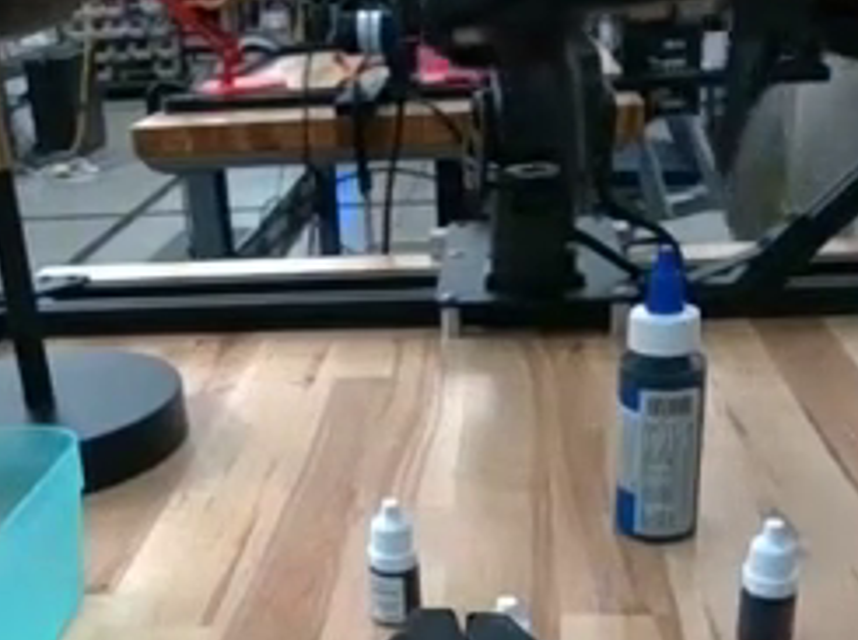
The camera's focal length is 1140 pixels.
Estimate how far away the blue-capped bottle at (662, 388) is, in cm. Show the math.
Physical span ≈ 11.9 cm
Endpoints: (655, 540), (669, 250)
Span in pixels = √((669 − 655)² + (540 − 250)²) = 290 px
Distance from the camera = focal length × physical span ÷ span in pixels = 1140 × 11.9 ÷ 290 = 46.8 cm
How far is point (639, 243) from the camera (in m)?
0.796
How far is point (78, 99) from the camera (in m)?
4.463
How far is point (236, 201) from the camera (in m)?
2.189
